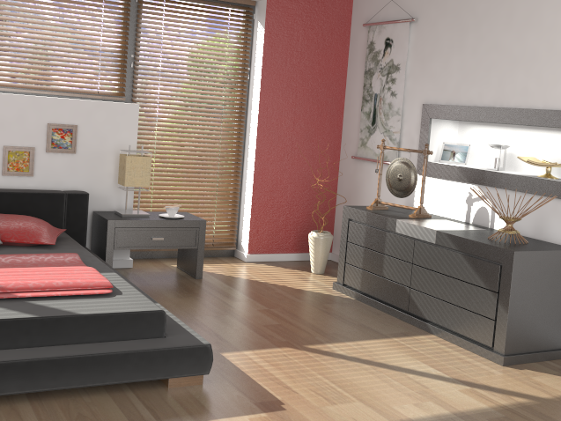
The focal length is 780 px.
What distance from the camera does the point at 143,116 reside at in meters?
5.97

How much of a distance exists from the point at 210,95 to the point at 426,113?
1781 millimetres

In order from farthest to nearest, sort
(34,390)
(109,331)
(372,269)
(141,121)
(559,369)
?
(141,121) → (372,269) → (559,369) → (109,331) → (34,390)

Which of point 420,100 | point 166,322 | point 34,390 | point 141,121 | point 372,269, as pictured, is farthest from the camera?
point 141,121

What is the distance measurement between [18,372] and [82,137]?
8.84 feet

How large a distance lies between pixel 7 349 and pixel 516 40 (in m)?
3.41

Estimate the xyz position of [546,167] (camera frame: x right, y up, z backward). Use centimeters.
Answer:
(163, 26, -471)

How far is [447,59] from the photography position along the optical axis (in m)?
5.37

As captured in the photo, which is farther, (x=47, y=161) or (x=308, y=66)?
(x=308, y=66)

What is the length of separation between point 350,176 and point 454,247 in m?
2.14

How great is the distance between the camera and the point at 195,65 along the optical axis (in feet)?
20.0

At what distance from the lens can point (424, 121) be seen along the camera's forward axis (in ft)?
18.3

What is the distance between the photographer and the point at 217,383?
11.6 feet

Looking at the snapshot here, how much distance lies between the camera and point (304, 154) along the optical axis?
647 cm

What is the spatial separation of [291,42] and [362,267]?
6.70ft

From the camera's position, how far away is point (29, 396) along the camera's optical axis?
3.24 metres

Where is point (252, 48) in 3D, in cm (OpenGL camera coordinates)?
(-23, 132, -633)

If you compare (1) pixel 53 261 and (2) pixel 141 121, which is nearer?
(1) pixel 53 261

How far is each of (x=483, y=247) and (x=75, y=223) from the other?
2.76m

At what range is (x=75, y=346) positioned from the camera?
10.9 ft

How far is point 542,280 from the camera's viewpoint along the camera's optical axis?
4151mm

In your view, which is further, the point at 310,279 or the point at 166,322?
the point at 310,279

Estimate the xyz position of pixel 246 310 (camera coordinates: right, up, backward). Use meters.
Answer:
(-0.21, -0.61, -4.84)
